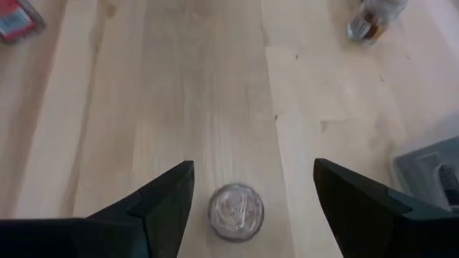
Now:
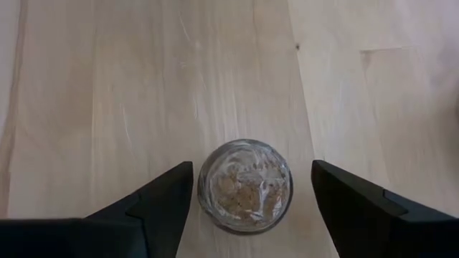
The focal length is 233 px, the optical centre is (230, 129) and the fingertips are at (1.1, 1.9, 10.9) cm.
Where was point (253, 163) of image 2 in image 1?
[240, 197]
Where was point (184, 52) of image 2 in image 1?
[199, 120]
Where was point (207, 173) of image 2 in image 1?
[213, 203]
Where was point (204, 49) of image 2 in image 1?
[212, 118]
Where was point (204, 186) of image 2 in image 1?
[211, 212]
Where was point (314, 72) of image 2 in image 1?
[287, 135]
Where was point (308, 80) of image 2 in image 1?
[282, 141]
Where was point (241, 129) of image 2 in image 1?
[235, 176]
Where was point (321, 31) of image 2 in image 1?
[293, 107]
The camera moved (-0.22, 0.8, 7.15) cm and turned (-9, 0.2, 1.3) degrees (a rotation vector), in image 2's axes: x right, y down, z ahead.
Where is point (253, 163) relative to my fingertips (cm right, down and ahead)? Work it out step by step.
Match in image 1: (240, 197)
Lens distortion: small
Without the rotation = (240, 197) rotated by (9, -0.2, -1.3) degrees = (240, 158)
Disparity in x = 240 - 253 = -13 px
Pixels from centre = 240 - 230 = 10 px
Depth = (focal length * move right - pixels from centre * move ahead) / disparity = (233 * (-0.22) - 10 * 7.15) / (-13) = (-51.26 - 71.5) / (-13) = -122.76 / (-13) = 9.4 cm
Right of the camera = (x - centre x) * depth / focal length = (253 - 230) * 9.4 / 233 = 0.9 cm
Down from the camera = (y - centre y) * depth / focal length = (163 - 129) * 9.4 / 233 = 1.4 cm
Offset = (right, down, depth) - fingertips = (0.9, 1.4, 9.4) - (1.1, 1.9, 10.9) = (-0.2, -0.5, -1.5) cm
Between the fingers? yes
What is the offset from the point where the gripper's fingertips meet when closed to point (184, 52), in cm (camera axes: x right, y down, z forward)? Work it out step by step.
Match in image 1: (199, 120)
Lens distortion: small
Without the rotation = (199, 120) rotated by (9, -0.2, -1.3) degrees = (197, 84)
Disparity in y = 84 - 52 = 32 px
Pixels from centre = 84 - 129 = -45 px
Depth = (focal length * move down - pixels from centre * move ahead) / disparity = (233 * 0.8 - (-45) * 7.15) / 32 = (186.4 - (-321.75)) / 32 = 508.15 / 32 = 15.9 cm
Right of the camera = (x - centre x) * depth / focal length = (184 - 230) * 15.9 / 233 = -3.1 cm
Down from the camera = (y - centre y) * depth / focal length = (52 - 129) * 15.9 / 233 = -5.3 cm
Offset = (right, down, depth) - fingertips = (-3.1, -5.3, 15.9) - (1.1, 1.9, 10.9) = (-4.2, -7.2, 5.0) cm
Between the fingers? no
